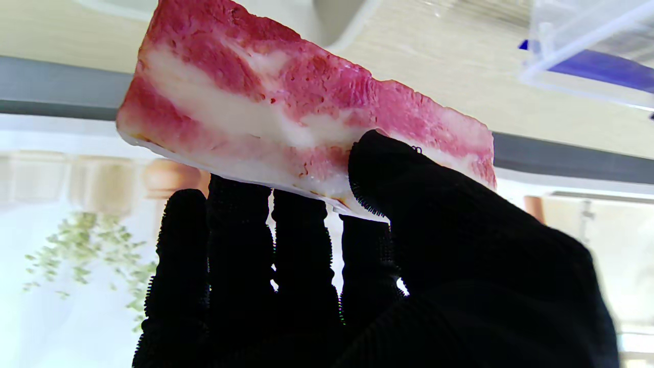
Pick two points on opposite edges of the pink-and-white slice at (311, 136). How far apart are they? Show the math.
Physical size ≈ 5.2 cm
Endpoints: (292, 192), (338, 57)
Apparent size = √((338 - 292)² + (192 - 57)²) = 143 px
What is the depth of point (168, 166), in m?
0.402
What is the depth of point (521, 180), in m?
0.613
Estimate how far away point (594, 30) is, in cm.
16.5
